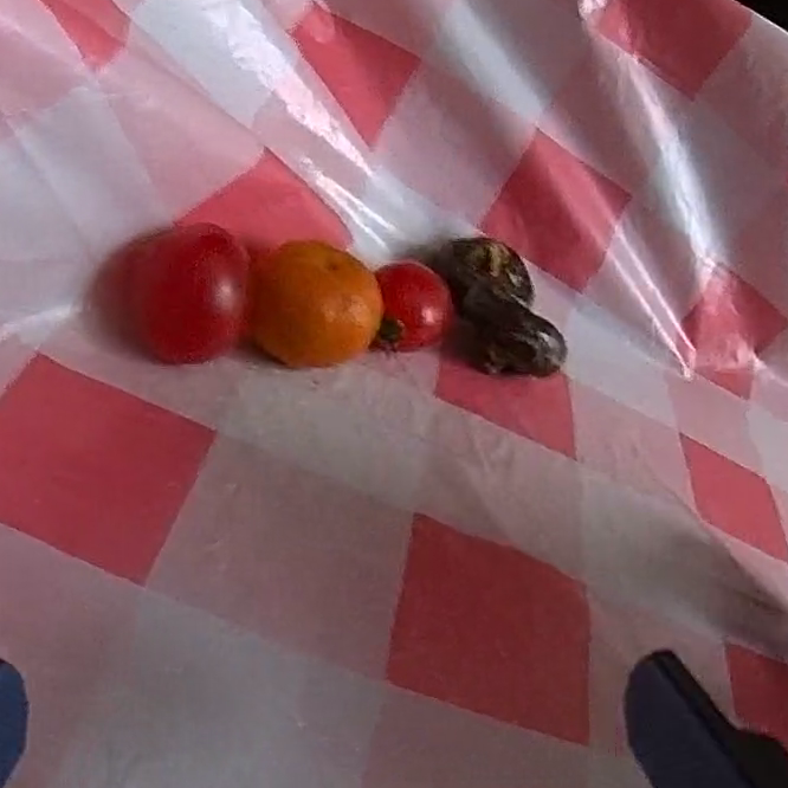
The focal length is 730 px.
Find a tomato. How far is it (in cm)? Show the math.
Pixel: (191, 292)
Edges: (188, 226), (188, 362)
Size in pixels = 362 − 226 = 136 px
Actual size ≈ 3.8 cm
Depth = focal length × actual size ÷ size in pixels = 730 × 3.8 ÷ 136 = 20.4 cm
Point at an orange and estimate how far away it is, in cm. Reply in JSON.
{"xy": [317, 304], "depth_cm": 20.7}
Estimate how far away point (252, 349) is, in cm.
22.3
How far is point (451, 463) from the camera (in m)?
0.218
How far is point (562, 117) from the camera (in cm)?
27.9
